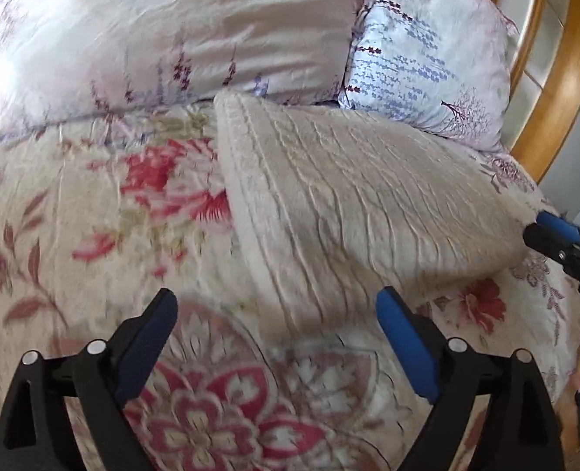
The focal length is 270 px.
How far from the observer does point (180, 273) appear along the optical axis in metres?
0.150

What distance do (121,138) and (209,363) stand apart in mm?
230

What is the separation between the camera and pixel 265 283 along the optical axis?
12.1 centimetres

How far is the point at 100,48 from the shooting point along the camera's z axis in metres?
0.168

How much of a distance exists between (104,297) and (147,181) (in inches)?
4.07

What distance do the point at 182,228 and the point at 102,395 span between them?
0.135 meters

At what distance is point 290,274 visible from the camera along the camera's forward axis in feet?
0.396

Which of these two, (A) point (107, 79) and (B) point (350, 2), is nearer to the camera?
(A) point (107, 79)

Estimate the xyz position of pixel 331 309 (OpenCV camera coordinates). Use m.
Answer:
(0.019, 0.034, 0.119)

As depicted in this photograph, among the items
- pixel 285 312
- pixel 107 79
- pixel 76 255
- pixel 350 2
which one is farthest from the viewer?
pixel 350 2

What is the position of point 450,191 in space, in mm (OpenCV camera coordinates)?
(132, -34, 190)

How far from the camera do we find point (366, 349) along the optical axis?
0.138 metres

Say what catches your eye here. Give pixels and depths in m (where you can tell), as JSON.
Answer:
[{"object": "cream cable-knit garment", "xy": [348, 206]}, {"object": "floral bedspread", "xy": [60, 240], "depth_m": 0.140}, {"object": "wooden headboard", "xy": [562, 66]}]

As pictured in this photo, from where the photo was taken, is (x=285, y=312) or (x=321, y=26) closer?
(x=285, y=312)

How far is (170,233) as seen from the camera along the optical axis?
0.546ft

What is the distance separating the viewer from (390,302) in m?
0.100

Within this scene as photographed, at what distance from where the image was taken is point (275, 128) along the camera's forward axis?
0.176 metres

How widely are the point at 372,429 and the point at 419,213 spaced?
0.130 m
